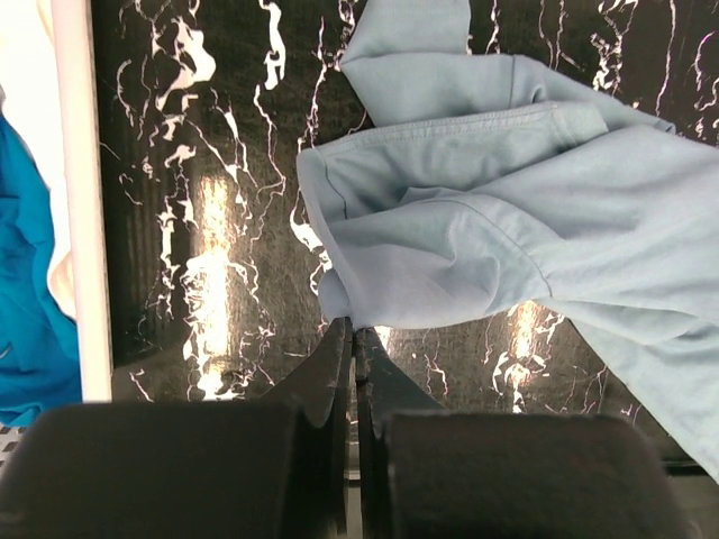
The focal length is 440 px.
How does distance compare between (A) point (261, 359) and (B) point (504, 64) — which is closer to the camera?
(B) point (504, 64)

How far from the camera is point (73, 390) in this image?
0.945 feet

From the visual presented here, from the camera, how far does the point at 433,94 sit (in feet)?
0.943

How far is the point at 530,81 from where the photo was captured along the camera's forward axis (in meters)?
0.291

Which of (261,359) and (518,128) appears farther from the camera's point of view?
(261,359)

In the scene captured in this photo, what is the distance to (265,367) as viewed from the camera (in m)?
0.343

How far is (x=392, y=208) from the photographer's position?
31.5 centimetres

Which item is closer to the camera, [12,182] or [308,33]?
[12,182]

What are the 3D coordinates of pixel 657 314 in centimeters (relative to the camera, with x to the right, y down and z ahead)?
(22.7, 3.2, 33.1)

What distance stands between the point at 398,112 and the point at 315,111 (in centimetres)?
5.8

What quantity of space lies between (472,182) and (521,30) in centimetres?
11.1

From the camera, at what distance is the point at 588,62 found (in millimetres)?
318

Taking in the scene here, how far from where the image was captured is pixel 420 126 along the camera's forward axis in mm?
290

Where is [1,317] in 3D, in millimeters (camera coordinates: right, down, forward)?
(-224, 27, 270)

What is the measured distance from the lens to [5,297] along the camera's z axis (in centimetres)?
26.1

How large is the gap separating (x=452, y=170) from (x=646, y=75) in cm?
16.9

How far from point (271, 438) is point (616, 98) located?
0.378 metres

